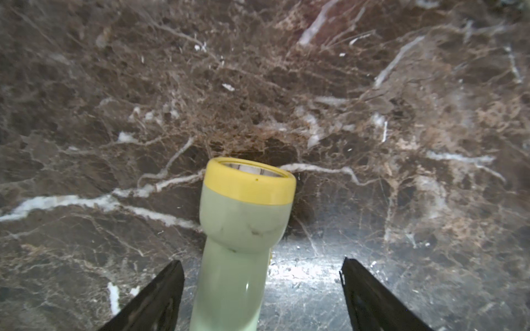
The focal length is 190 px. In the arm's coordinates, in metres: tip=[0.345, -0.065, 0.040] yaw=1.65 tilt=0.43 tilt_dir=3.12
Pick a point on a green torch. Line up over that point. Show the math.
Green torch: at (241, 229)
Going straight down, the gripper lands at: (262, 270)
Gap right in the picture ≈ -0.010 m
Gap up in the picture ≈ 0.026 m
Picture right, in the arm's axes = (cos(yaw), sin(yaw)) = (cos(1.65), sin(1.65)) = (-0.079, 0.997)
Picture up, in the arm's axes = (-sin(yaw), cos(yaw)) = (-0.997, -0.079)
Move = gap right · picture right + gap up · picture up = -0.010 · (-0.079, 0.997) + 0.026 · (-0.997, -0.079) = (-0.025, -0.012) m
Goal = tip + move = (0.345, -0.065) + (-0.025, -0.012) = (0.320, -0.077) m
Length of the move = √((-0.025)² + (-0.012)²) = 0.028 m
Lined up before moving (within 0.02 m)? 0.028 ≥ 0.02, so no
